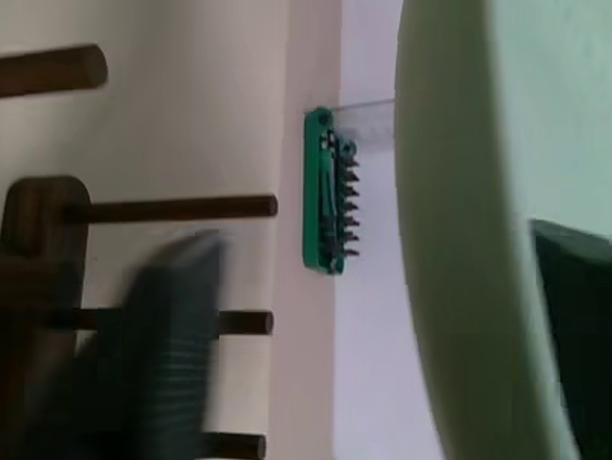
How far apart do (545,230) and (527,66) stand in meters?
0.087

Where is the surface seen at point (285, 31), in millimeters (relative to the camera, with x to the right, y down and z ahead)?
(-16, -157, 469)

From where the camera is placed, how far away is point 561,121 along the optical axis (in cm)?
17.4

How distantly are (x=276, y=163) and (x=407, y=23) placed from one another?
0.363 m

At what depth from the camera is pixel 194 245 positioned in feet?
0.318

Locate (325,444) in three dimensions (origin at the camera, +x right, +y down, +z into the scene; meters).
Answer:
(0.018, 0.199, 0.563)

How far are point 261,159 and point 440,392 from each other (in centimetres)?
34.9

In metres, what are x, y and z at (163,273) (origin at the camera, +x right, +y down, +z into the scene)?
(-0.020, 0.006, 0.085)

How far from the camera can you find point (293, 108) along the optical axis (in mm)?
494

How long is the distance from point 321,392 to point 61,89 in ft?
1.645

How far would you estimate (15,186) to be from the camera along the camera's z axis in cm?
20.3

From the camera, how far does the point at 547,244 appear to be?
83mm

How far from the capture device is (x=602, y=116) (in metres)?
0.194

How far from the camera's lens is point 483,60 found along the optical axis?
70 millimetres

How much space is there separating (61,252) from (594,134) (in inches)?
7.11

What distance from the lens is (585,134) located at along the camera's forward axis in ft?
0.609

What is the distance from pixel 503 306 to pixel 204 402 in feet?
0.159

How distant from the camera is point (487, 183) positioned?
6.8 cm
